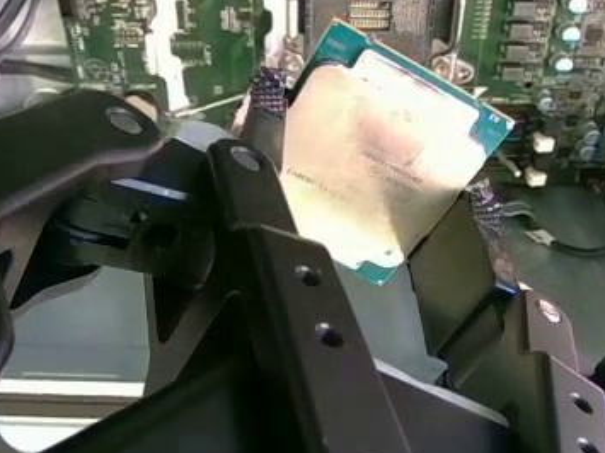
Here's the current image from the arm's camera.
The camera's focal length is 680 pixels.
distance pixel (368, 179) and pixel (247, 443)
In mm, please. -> Approximately 86 mm.
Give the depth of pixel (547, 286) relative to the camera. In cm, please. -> Approximately 30.0 cm.
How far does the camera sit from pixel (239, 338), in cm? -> Approximately 8.6 cm.
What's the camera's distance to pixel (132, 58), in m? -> Approximately 0.325 m.
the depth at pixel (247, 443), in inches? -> Approximately 2.7 in.
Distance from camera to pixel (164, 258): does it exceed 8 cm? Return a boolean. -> True
